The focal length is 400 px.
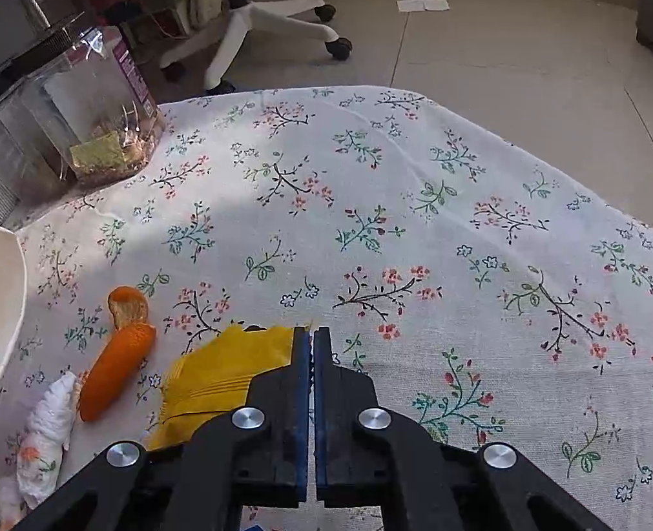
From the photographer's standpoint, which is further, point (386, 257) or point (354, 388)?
point (386, 257)

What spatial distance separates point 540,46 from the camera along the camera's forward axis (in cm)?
83.6

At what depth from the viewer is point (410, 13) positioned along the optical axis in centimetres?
104.7

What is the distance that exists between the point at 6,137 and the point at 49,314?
0.197 metres

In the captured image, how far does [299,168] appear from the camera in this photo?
29.7 centimetres

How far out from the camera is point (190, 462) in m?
0.063

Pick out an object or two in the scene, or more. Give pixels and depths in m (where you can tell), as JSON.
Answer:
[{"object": "yellow wrapper", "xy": [217, 376]}, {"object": "crumpled tissue", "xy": [46, 435], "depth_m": 0.177}]

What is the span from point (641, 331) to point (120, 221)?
1.264ft

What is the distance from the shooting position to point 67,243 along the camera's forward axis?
1.011ft

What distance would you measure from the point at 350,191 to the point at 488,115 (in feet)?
1.892

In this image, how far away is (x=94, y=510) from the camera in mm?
53

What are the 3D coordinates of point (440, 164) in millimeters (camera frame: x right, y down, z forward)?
(88, -76, 290)

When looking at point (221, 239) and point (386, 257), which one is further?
point (221, 239)

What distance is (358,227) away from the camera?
0.255 metres

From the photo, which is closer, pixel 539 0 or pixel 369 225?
pixel 369 225

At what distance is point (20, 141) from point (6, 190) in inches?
4.10

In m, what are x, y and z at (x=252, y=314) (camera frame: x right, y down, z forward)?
(-0.044, 0.029, 0.232)

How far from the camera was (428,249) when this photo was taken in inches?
9.33
